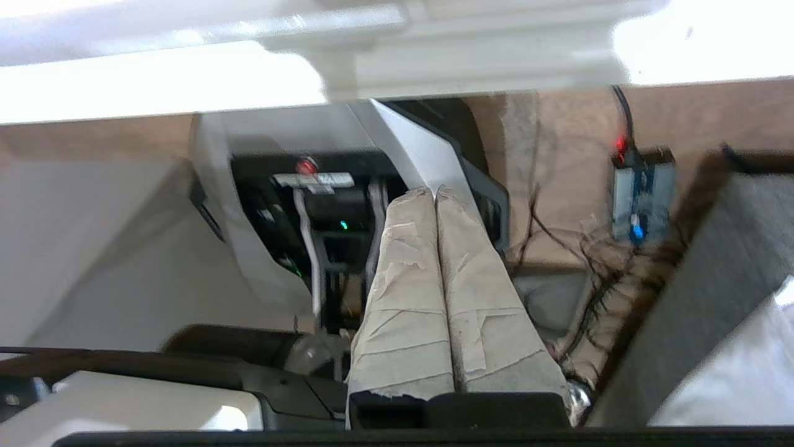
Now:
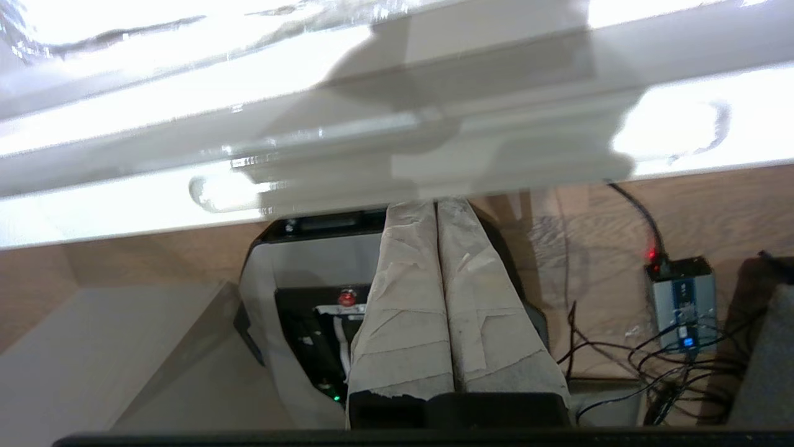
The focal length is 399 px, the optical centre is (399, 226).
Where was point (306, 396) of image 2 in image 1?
[269, 271]
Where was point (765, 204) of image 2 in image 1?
[739, 93]
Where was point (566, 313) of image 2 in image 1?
[528, 200]
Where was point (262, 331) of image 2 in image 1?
[218, 202]
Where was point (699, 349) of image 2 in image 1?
[645, 237]
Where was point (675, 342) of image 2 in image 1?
[626, 229]
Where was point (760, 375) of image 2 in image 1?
[694, 259]
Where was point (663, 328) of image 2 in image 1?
[617, 215]
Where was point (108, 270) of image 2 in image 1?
[45, 141]
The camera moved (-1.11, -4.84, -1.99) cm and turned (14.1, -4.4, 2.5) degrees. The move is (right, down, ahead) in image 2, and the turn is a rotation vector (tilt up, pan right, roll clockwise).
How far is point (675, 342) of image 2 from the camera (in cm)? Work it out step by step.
Same point in image 1: (626, 229)
Lens distortion: small
Corrected for the turn = (626, 229) rotated by (-14.1, 4.4, -2.5) degrees = (679, 320)
Disparity in y = 320 - 342 = -22 px
Pixels from centre = 320 - 226 = 94 px
Depth = (focal length · move down - pixels from centre · move ahead) / disparity = (399 · (-4.84) - 94 · (-1.99)) / (-22) = (-1931.16 - (-187.06)) / (-22) = -1744.1 / (-22) = 79.3 cm
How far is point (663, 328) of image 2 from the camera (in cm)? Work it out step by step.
Same point in image 1: (617, 215)
Lens distortion: small
Corrected for the turn = (617, 215) rotated by (-14.1, 4.4, -2.5) degrees = (665, 305)
Disparity in y = 305 - 328 = -23 px
Pixels from centre = 305 - 226 = 79 px
Depth = (focal length · move down - pixels from centre · move ahead) / disparity = (399 · (-4.84) - 79 · (-1.99)) / (-23) = (-1931.16 - (-157.21)) / (-23) = -1773.95 / (-23) = 77.1 cm
